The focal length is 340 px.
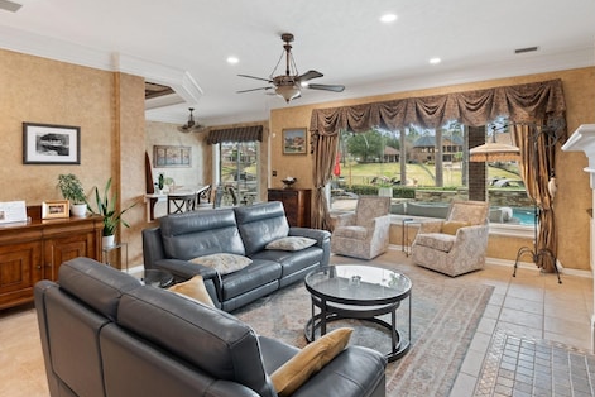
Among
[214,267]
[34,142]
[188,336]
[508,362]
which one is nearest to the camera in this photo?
[188,336]

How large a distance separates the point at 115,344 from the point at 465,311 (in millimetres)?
3141

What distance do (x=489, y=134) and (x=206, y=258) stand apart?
423 cm

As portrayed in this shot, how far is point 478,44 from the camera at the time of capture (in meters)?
3.90

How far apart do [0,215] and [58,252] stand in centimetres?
62

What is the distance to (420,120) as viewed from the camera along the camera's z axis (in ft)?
17.1

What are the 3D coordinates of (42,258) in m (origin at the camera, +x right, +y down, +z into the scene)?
(-2.54, 0.59, 3.46)

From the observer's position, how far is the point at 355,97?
593cm

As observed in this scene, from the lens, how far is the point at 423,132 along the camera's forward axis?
5.54 meters

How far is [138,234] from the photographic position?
4757mm

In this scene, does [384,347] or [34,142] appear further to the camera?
[34,142]

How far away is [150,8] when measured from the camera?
9.97 feet

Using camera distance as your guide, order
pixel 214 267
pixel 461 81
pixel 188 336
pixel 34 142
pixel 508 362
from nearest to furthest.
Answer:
pixel 188 336, pixel 508 362, pixel 214 267, pixel 34 142, pixel 461 81

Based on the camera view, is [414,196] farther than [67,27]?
Yes

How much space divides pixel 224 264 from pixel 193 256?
42cm

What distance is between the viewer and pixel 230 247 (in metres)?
3.77

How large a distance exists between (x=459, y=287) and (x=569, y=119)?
8.56 feet

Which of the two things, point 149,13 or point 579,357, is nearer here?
point 579,357

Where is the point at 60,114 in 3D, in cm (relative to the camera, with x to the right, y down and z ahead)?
(-280, -100, 401)

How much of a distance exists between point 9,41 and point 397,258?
550 cm

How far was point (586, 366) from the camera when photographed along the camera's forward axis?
94.6 inches

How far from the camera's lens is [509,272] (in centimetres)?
452

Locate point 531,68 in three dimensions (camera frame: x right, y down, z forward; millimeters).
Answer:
(3130, -1736, 4387)
